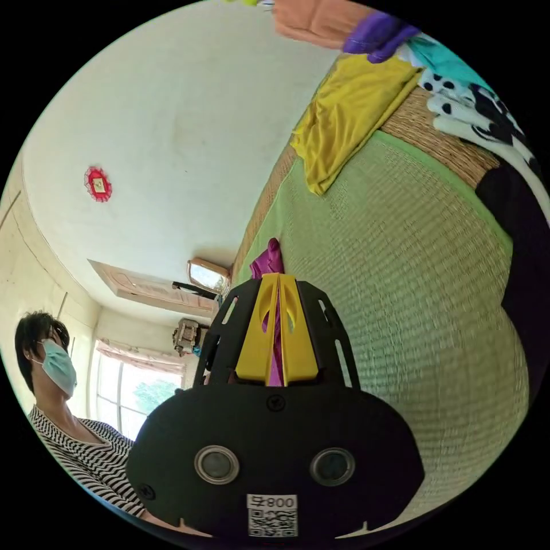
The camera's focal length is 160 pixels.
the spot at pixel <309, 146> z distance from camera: 20 cm
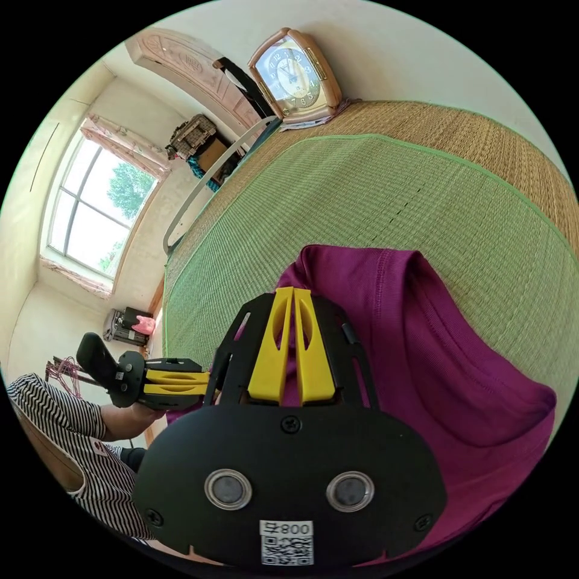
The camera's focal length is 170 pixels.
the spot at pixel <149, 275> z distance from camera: 251 cm
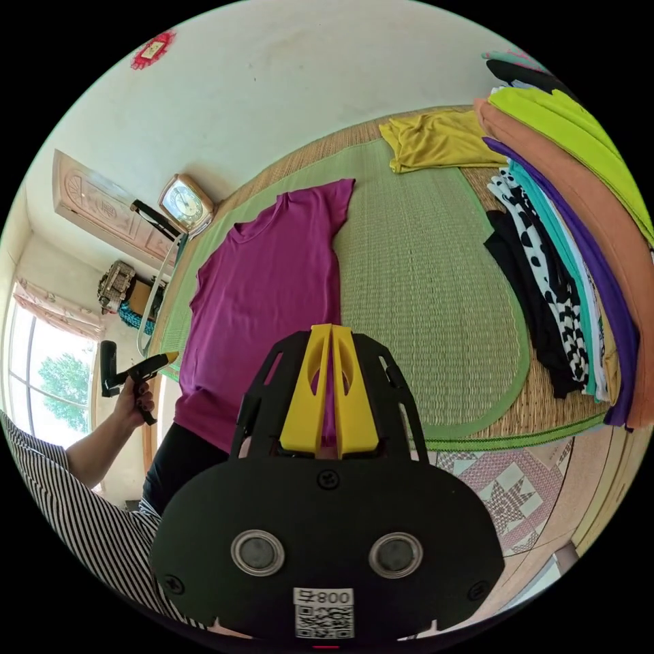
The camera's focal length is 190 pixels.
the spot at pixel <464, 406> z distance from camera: 15 cm
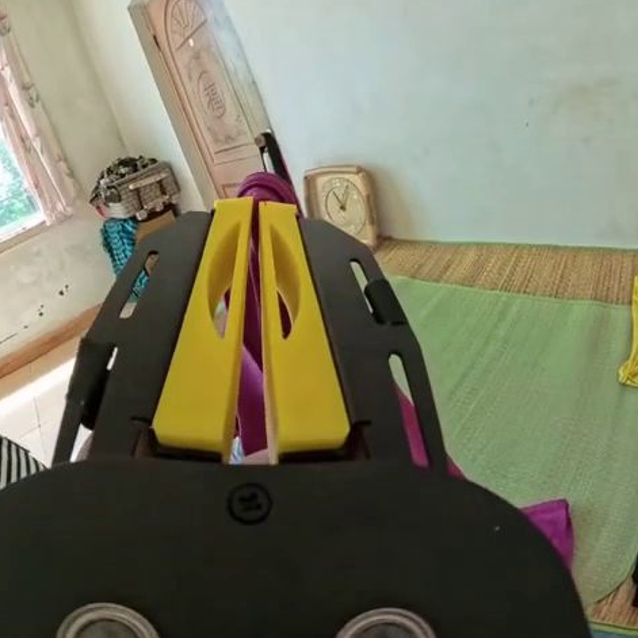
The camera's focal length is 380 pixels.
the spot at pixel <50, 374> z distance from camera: 249 cm
